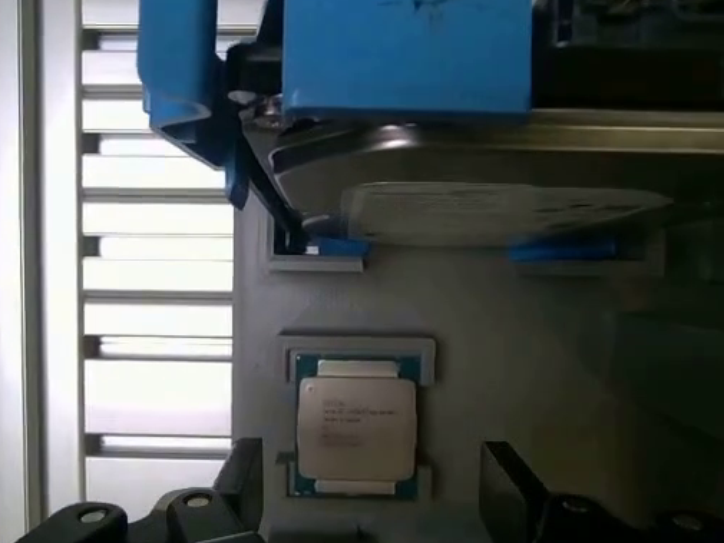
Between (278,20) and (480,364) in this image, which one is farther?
(480,364)

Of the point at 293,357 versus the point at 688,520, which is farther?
the point at 293,357

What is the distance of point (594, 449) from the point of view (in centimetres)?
21.5

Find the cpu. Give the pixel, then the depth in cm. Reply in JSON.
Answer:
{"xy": [359, 427], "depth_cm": 19.9}

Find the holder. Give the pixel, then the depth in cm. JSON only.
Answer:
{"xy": [426, 356], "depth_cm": 20.3}

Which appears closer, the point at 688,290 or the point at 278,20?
the point at 278,20

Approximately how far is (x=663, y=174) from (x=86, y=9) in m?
0.218

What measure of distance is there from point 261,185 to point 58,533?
0.220 feet

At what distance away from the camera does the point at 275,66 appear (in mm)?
63

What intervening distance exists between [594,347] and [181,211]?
0.165 m

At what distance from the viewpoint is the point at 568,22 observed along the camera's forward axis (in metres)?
0.067

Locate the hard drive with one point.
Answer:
(496, 209)

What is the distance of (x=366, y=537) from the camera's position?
0.696ft

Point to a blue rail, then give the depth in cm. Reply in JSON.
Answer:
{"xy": [405, 32], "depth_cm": 5.9}

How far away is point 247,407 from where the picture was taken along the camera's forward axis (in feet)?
0.688

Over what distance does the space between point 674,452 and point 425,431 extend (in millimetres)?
93

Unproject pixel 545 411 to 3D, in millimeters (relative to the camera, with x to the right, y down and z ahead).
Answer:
(69, 53, 215)

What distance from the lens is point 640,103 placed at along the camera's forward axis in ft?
0.216

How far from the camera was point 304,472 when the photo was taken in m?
0.198

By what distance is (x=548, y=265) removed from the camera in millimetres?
201

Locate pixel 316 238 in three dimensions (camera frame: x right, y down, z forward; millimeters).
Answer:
(-16, -11, 197)
